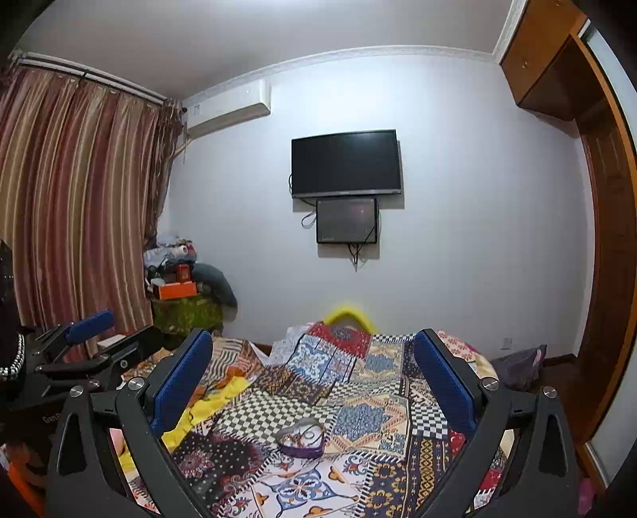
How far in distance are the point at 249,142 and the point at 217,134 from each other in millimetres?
395

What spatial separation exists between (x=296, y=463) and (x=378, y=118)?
182.6 centimetres

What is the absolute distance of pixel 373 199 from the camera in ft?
4.786

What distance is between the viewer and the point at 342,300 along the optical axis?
1660 millimetres

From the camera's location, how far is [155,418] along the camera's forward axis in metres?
0.060

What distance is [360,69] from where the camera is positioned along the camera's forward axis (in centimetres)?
142.5

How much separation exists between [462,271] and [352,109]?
4.422ft

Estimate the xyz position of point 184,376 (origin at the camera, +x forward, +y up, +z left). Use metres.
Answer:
(0.082, -0.045, 0.051)

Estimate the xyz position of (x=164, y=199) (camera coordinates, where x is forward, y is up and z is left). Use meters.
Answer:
(2.040, 0.621, 1.424)

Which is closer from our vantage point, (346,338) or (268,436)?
(268,436)

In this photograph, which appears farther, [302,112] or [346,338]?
[302,112]

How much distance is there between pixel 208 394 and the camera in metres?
0.831

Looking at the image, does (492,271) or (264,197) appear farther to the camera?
(264,197)

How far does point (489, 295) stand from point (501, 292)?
0.100 m

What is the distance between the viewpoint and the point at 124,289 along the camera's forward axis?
149.4cm

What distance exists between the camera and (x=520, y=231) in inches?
47.28

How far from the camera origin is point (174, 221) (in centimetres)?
208.2
